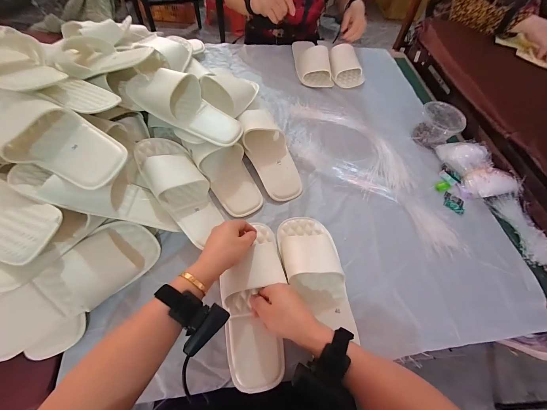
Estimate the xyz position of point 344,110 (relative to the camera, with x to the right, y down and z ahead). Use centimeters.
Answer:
(20.8, -27.5, 69.1)

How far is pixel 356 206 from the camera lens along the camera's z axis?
1.786 ft

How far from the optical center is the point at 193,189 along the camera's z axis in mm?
510

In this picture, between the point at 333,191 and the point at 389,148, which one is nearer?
the point at 333,191

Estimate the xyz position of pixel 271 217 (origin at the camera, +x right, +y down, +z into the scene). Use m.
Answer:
(-0.004, 0.027, 0.517)

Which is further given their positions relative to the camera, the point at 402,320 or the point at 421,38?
the point at 421,38

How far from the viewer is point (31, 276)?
1.112ft

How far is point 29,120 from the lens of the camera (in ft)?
1.272

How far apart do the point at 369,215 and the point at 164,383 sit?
0.495 meters

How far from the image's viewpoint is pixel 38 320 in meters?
0.375

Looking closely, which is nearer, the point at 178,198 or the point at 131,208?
the point at 131,208

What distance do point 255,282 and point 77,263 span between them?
271mm

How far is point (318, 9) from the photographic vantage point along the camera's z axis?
857mm

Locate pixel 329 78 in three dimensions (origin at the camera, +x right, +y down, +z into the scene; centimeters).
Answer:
(18.1, -41.2, 77.1)

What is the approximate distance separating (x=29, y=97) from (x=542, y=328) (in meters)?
1.017

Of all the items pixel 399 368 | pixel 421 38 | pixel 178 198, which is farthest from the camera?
pixel 421 38

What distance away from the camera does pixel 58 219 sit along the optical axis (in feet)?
1.113

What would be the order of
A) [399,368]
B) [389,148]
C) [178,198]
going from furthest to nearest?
1. [389,148]
2. [178,198]
3. [399,368]

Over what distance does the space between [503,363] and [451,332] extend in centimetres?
99.4

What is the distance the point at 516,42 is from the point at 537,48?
0.297 ft

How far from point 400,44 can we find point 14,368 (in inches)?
73.23

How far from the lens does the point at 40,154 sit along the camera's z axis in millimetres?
381

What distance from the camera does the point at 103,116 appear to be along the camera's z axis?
505 mm
